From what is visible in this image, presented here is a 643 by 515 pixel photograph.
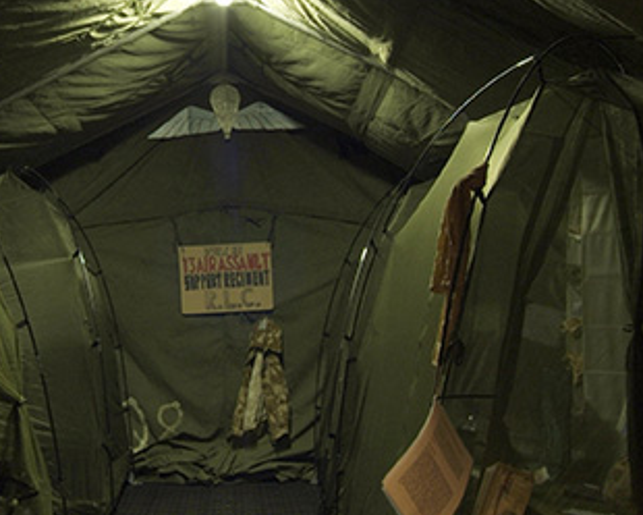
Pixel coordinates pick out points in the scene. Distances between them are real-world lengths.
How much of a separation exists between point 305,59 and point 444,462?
9.96 ft

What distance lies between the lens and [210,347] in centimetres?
572

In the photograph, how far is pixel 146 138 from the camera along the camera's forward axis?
226 inches

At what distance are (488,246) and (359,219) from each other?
141 inches

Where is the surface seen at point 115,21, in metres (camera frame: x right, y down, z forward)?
(-0.92, -1.05, 3.71)

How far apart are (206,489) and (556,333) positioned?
11.6 feet

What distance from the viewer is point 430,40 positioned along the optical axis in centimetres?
312

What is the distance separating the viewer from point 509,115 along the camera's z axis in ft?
7.89

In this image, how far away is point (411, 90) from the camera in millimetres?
4137

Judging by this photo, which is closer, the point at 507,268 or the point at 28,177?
the point at 507,268

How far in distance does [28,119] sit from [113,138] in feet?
4.64

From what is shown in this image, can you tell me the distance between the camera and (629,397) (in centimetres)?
227

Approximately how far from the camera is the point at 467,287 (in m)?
2.23

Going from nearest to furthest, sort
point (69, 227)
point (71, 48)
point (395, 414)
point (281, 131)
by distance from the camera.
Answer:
point (395, 414)
point (71, 48)
point (69, 227)
point (281, 131)

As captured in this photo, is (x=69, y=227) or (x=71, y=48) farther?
(x=69, y=227)

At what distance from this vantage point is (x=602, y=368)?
8.29ft

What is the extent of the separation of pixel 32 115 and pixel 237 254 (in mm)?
1902

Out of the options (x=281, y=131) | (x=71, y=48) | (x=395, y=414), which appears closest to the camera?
(x=395, y=414)

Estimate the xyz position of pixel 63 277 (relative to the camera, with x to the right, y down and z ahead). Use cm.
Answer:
(-141, 11, 448)

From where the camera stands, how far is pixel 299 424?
221 inches

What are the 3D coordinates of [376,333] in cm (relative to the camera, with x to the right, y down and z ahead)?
(22, 32, 356)

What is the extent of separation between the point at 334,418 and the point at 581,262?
2202 millimetres
